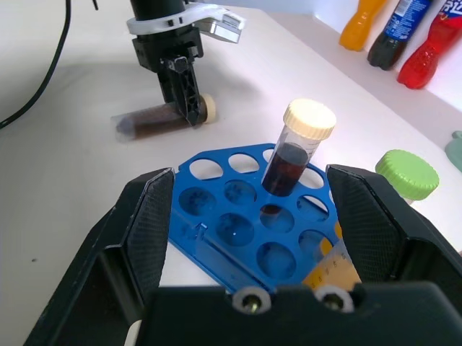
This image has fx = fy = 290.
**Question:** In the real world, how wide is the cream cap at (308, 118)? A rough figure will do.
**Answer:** 0.03 m

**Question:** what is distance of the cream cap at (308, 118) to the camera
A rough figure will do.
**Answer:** 0.18 m

